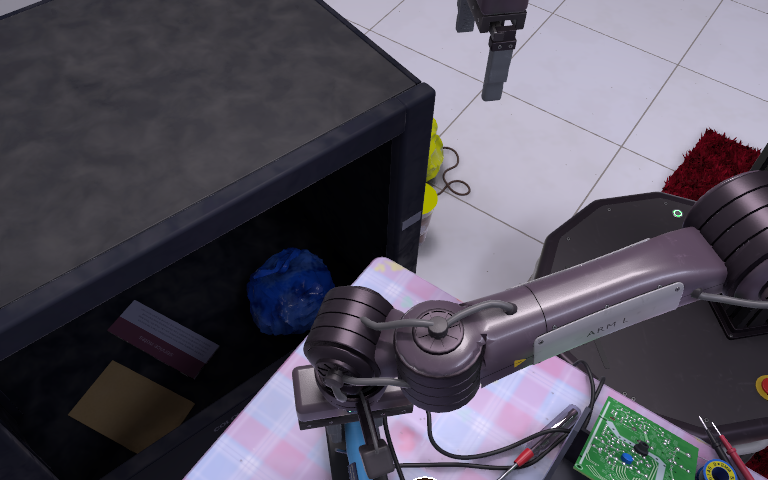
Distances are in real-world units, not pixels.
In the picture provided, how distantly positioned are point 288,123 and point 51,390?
2.680ft

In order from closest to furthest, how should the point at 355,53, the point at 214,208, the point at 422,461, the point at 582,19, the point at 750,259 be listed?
the point at 750,259
the point at 422,461
the point at 214,208
the point at 355,53
the point at 582,19

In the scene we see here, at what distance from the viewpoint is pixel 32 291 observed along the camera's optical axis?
78.1 cm

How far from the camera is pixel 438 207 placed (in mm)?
1741

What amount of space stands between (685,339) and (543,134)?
80.5cm

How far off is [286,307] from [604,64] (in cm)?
124.1

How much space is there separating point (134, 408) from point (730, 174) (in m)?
1.505

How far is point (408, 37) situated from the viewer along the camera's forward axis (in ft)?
6.974

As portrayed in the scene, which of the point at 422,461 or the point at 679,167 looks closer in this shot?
the point at 422,461

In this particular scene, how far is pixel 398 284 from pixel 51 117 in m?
0.505

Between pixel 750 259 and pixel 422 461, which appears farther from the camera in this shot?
pixel 422 461

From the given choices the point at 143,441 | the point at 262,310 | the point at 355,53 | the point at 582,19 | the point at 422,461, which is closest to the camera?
the point at 422,461

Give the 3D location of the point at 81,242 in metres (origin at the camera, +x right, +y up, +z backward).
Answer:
(-0.347, -0.003, -0.822)

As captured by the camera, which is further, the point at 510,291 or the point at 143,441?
the point at 143,441

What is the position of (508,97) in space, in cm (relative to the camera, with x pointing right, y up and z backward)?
(34.4, 39.4, -198.2)

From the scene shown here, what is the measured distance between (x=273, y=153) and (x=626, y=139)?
4.162ft

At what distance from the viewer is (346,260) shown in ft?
5.200

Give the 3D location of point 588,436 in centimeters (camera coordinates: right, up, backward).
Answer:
(20.9, -20.1, -73.4)

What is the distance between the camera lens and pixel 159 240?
82.4cm

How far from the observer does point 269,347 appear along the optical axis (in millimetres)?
1458

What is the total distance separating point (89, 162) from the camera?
2.936ft

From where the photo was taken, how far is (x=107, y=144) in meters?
0.914

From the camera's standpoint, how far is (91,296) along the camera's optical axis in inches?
31.68
